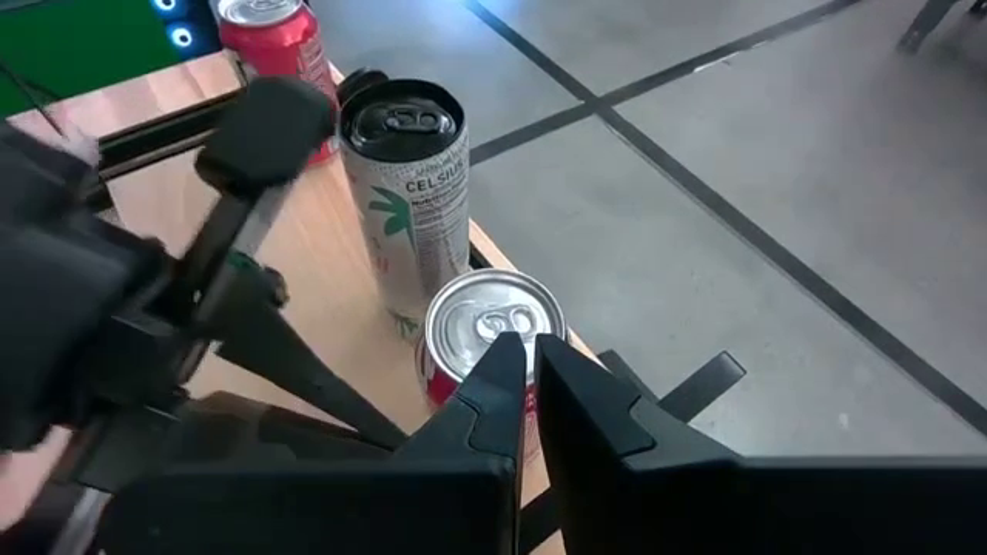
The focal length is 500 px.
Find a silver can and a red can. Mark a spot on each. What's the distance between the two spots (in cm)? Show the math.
Silver can: pixel (407, 182), depth: about 20.8 cm
Red can: pixel (461, 329), depth: about 19.3 cm
Offset across the image: about 6.3 cm
Depth offset = 20.8 - 19.3 = 1.5 cm
Distance = sqrt(offset across the image^2 + depth offset^2) = sqrt(6.3^2 + 1.5^2) = 6.5 cm
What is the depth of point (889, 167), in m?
1.666
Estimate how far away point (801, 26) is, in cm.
217.1
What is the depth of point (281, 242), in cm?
36.9
